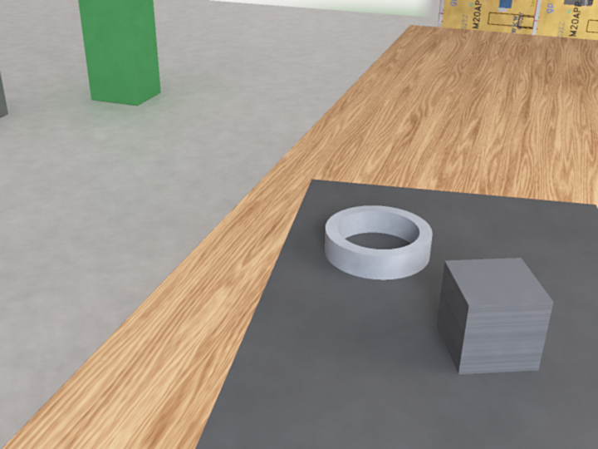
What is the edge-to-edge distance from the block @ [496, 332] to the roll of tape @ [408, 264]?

7.2cm

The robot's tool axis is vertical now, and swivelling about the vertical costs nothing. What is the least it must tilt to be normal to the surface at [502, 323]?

90 deg

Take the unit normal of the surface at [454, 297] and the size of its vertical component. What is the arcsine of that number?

0 deg

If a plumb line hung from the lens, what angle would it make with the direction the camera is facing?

62 deg

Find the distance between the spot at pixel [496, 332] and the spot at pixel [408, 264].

13.8cm

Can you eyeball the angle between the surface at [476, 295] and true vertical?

90 deg

